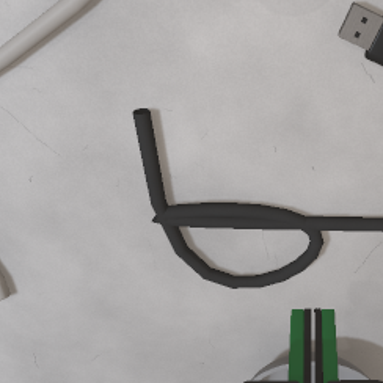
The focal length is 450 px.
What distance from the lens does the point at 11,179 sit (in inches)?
8.66

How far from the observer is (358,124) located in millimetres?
172

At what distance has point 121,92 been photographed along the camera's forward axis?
0.613ft

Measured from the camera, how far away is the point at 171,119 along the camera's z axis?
0.619ft

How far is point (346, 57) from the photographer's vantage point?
0.159 m
